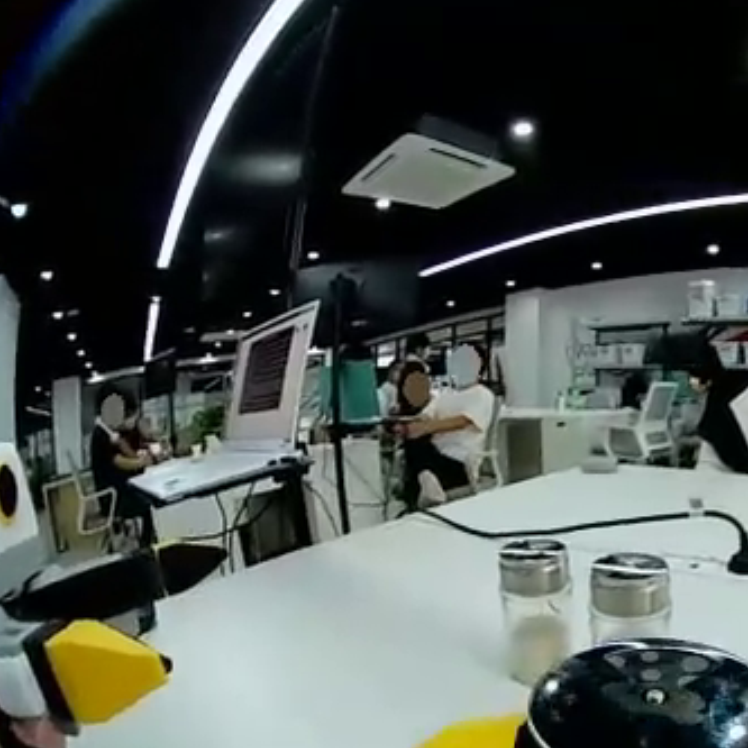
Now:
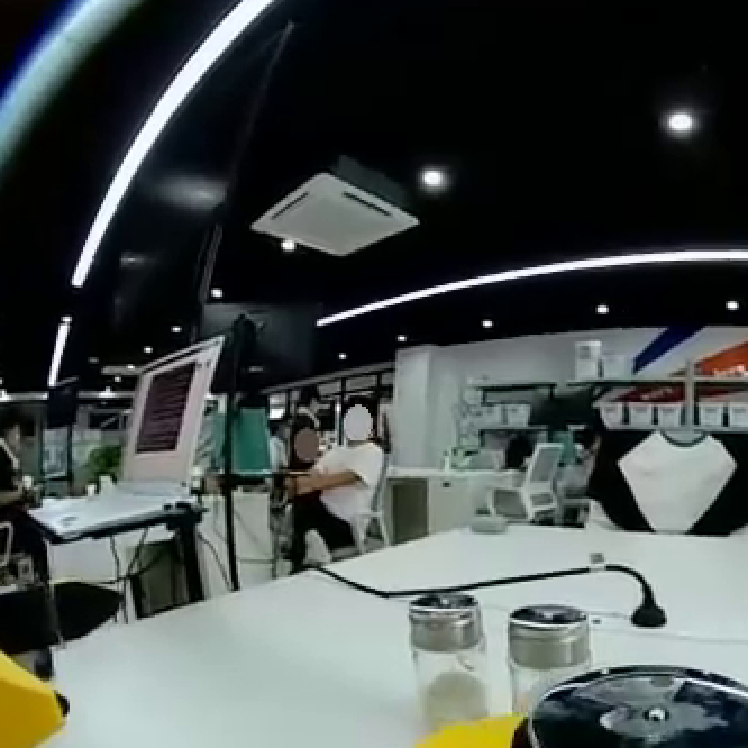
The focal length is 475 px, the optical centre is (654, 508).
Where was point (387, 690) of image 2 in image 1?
[480, 629]
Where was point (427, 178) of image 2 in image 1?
[518, 130]
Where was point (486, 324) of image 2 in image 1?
[595, 266]
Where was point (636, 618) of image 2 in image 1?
[732, 565]
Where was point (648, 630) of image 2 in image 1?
[742, 577]
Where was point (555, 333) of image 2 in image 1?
[667, 273]
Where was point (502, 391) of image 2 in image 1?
[615, 331]
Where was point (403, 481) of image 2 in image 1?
[517, 422]
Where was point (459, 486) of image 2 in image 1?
[573, 425]
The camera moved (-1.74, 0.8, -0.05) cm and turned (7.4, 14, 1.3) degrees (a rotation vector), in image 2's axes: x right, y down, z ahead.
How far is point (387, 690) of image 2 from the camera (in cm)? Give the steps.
Match in image 1: (480, 629)
Lens distortion: too large to triangulate
Depth ~ 29.8 cm
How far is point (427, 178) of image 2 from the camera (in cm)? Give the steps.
Match in image 1: (518, 130)
Lens distortion: too large to triangulate
Depth ~ 228.4 cm
